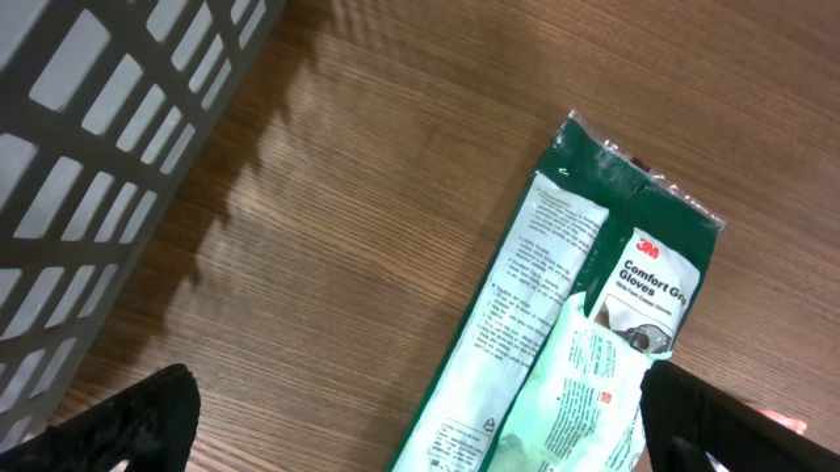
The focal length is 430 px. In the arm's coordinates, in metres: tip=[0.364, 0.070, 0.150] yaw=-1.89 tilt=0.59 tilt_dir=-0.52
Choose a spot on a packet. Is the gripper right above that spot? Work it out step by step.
Packet: pixel (599, 205)
Where the gripper would land: (383, 325)
Offset right in the picture ≈ 0.136 m
Offset up in the picture ≈ 0.076 m
Picture right, in the arm's axes = (cos(yaw), sin(yaw)) = (cos(-1.89), sin(-1.89)) = (-0.314, -0.949)
Picture up, in the arm's axes = (-sin(yaw), cos(yaw)) = (0.949, -0.314)
Move = offset right * picture right + offset up * picture up = 0.136 * (-0.314, -0.949) + 0.076 * (0.949, -0.314) = (0.029, -0.153) m
Target = tip + move = (0.364, 0.070) + (0.029, -0.153) = (0.393, -0.083) m
Distance to move = sqrt(0.029^2 + (-0.153)^2) = 0.156 m
Lined up (within 0.02 m)? 0.156 >= 0.02, so no
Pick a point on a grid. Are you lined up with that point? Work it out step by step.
Grid: pixel (124, 67)
Where the gripper would land: (383, 325)
Offset right in the picture ≈ -0.089 m
Offset up in the picture ≈ 0.091 m
Picture right, in the arm's axes = (cos(yaw), sin(yaw)) = (cos(-1.89), sin(-1.89)) = (-0.314, -0.949)
Picture up, in the arm's axes = (-sin(yaw), cos(yaw)) = (0.949, -0.314)
Move = offset right * picture right + offset up * picture up = -0.089 * (-0.314, -0.949) + 0.091 * (0.949, -0.314) = (0.114, 0.056) m
Target = tip + move = (0.364, 0.070) + (0.114, 0.056) = (0.478, 0.126) m
Distance to move = sqrt(0.114^2 + 0.056^2) = 0.127 m
Lined up (within 0.02 m)? 0.127 >= 0.02, so no
